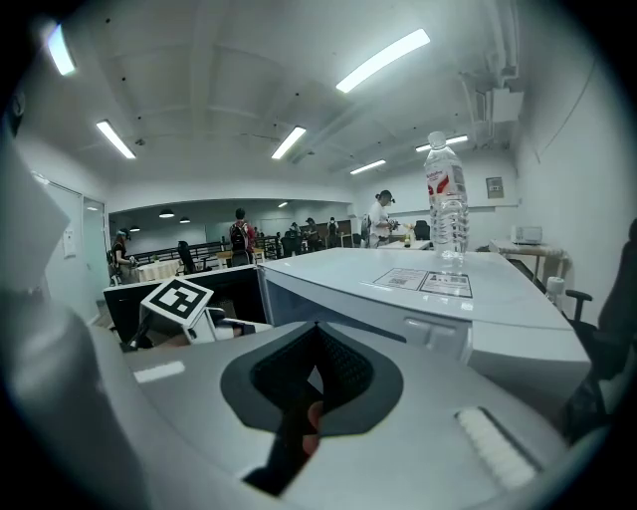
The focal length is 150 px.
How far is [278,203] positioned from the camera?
4.810 metres

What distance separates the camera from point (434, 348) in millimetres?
83

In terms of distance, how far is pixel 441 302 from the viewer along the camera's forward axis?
0.091 meters

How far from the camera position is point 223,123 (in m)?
2.458

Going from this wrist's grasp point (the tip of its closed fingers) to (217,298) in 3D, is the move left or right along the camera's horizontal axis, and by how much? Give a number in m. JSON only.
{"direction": "left", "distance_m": 0.202}

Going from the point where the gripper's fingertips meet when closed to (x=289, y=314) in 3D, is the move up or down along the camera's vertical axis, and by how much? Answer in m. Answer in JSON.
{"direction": "down", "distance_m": 0.109}

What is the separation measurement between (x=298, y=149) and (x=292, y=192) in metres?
1.299

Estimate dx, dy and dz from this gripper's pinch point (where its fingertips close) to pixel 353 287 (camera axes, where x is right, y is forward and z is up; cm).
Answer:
(4.1, 3.9, 1.7)

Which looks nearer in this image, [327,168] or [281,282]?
[281,282]

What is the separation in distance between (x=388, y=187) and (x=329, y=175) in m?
2.112

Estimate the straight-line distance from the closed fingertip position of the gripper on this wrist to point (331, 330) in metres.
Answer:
0.021

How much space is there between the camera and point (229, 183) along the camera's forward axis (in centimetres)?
347.4

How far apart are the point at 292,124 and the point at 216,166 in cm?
222.2

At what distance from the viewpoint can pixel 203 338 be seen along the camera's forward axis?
115 mm

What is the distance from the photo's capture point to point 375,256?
11.22 inches

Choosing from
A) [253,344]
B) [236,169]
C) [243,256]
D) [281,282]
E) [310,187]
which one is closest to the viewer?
[253,344]

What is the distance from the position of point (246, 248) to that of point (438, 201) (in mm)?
2895

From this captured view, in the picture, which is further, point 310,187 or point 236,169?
point 310,187

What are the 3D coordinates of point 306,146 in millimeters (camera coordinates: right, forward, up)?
(-386, 3744, 2927)

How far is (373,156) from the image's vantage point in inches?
167.69

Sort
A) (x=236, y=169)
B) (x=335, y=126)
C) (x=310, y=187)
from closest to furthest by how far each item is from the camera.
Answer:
(x=335, y=126) → (x=236, y=169) → (x=310, y=187)

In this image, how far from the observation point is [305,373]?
86 mm

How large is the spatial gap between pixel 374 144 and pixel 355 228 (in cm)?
295.3

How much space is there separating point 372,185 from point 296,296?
5.659 meters

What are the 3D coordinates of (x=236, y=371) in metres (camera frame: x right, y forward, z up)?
(-0.035, 0.049, -0.051)

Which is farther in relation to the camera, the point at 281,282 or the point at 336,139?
the point at 336,139

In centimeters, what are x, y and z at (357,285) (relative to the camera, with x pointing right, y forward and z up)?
(3.9, 14.9, -3.5)
